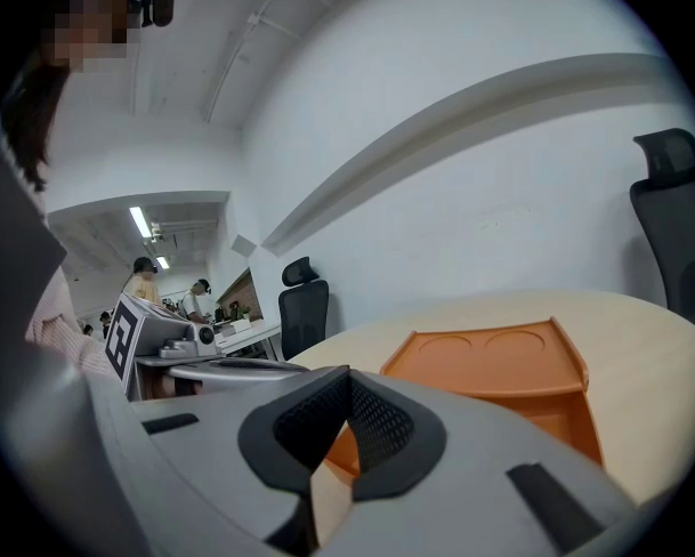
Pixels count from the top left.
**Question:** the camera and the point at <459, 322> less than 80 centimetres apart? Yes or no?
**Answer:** Yes

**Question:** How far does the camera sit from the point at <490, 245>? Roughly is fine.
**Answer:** 54 centimetres

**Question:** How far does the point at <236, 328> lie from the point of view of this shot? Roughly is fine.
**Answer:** 124 centimetres

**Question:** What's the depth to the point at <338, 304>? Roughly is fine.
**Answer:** 114 centimetres

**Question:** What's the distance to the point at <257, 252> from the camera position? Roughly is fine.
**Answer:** 144 centimetres

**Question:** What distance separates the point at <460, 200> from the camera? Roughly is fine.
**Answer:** 57 centimetres

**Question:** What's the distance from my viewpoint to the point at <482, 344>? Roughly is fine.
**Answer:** 21 centimetres

